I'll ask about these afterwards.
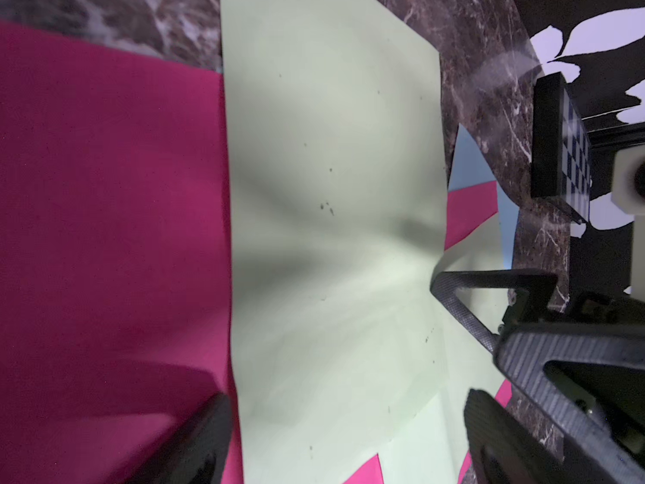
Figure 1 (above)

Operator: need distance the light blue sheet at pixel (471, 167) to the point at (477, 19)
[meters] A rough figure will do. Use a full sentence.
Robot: The light blue sheet at pixel (471, 167) and the point at (477, 19) sit about 0.12 m from each other.
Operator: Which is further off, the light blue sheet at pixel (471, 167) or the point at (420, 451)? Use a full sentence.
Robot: Out of the light blue sheet at pixel (471, 167) and the point at (420, 451), the one further from the camera is the light blue sheet at pixel (471, 167).
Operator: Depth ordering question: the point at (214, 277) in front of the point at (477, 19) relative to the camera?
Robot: yes
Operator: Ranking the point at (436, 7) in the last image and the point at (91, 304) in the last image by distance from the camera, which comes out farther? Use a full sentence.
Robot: Comparing how far the point at (436, 7) in the last image and the point at (91, 304) in the last image are from the camera, the farther is the point at (436, 7) in the last image.
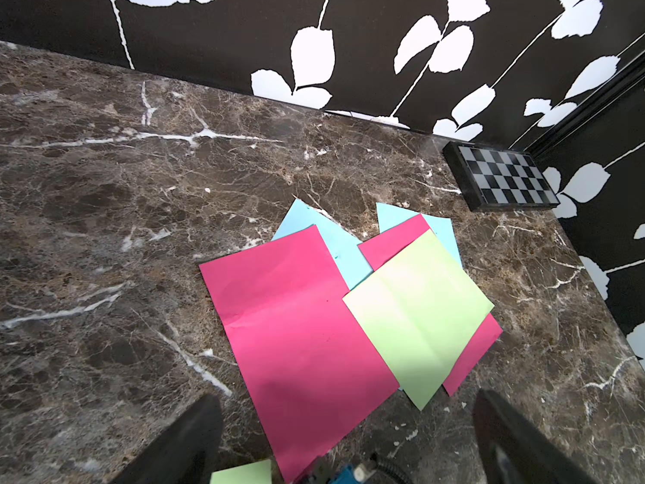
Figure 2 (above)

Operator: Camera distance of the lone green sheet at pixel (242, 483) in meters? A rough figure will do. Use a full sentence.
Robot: The range from the camera to the lone green sheet at pixel (242, 483) is 0.17 m.
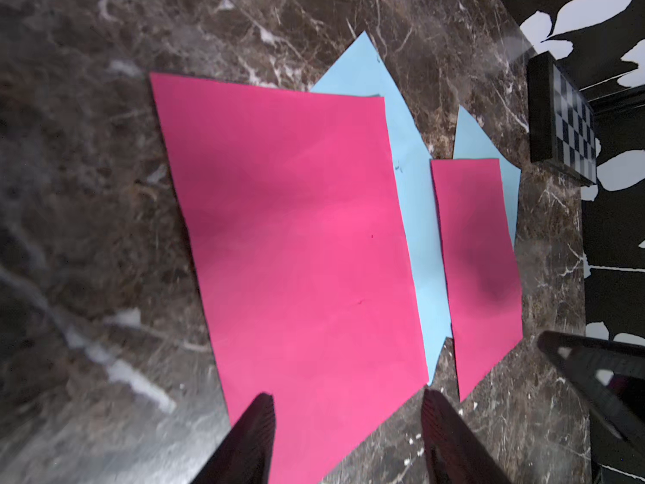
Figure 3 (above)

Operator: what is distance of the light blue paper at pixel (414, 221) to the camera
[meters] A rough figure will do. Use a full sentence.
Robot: The camera is separated from the light blue paper at pixel (414, 221) by 0.23 m.
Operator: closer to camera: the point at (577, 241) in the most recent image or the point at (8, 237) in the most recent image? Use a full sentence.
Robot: In the comparison between the point at (577, 241) in the most recent image and the point at (8, 237) in the most recent image, the closer to the camera is the point at (8, 237) in the most recent image.
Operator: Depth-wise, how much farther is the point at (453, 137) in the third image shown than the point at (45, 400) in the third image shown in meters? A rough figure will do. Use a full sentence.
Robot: The depth of the point at (453, 137) in the third image shown minus the depth of the point at (45, 400) in the third image shown comes out to 0.17 m.
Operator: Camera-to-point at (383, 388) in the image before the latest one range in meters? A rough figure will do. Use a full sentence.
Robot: From the lens, the point at (383, 388) in the image before the latest one is about 0.32 m away.
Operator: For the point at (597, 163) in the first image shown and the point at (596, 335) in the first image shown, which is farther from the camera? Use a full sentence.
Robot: Checking the point at (597, 163) in the first image shown against the point at (596, 335) in the first image shown, the farther from the camera turns out to be the point at (597, 163) in the first image shown.
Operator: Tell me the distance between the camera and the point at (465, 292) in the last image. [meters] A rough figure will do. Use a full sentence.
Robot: From the lens, the point at (465, 292) in the last image is about 0.27 m away.
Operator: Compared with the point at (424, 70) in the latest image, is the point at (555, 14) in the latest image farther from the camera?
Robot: yes
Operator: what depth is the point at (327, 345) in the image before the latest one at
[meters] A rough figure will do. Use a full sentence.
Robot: The point at (327, 345) in the image before the latest one is at a depth of 0.32 m.
